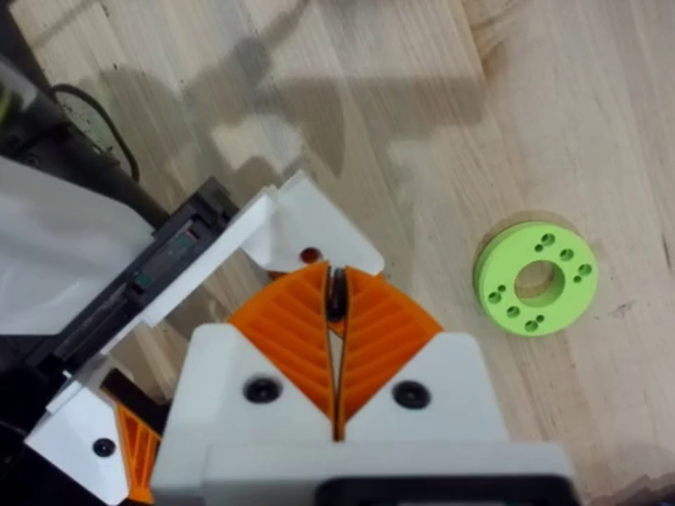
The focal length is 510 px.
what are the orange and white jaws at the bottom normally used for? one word Gripping
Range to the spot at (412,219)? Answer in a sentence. From the lens, the spot at (412,219) is about 39 cm away.
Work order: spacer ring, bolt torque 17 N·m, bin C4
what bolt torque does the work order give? 17 N·m
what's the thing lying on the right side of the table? It's a round, light green disc with a big centre hole and several smaller holes.
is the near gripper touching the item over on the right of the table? No, that item is sitting on the table clear of the gripper.
